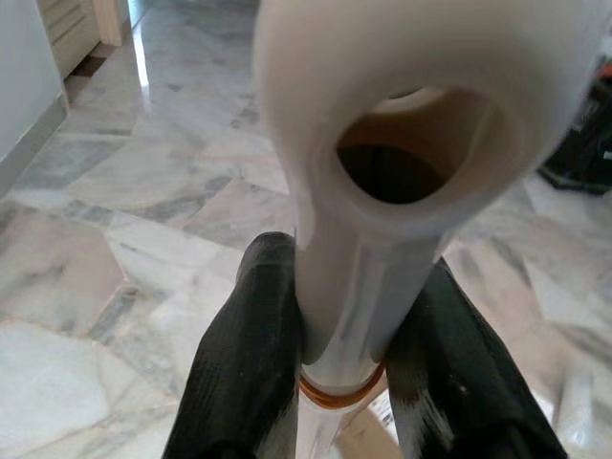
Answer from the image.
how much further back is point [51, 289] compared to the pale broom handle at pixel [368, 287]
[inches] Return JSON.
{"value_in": 34.0}
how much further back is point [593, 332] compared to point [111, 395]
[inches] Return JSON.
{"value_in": 12.6}
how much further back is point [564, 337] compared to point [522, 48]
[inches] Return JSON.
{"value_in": 40.3}
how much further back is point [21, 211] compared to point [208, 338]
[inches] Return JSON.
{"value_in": 39.6}
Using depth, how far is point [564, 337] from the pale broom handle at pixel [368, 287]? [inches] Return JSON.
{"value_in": 49.8}
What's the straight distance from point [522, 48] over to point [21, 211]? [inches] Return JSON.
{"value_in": 51.8}
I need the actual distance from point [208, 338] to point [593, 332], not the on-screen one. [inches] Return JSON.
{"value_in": 53.3}
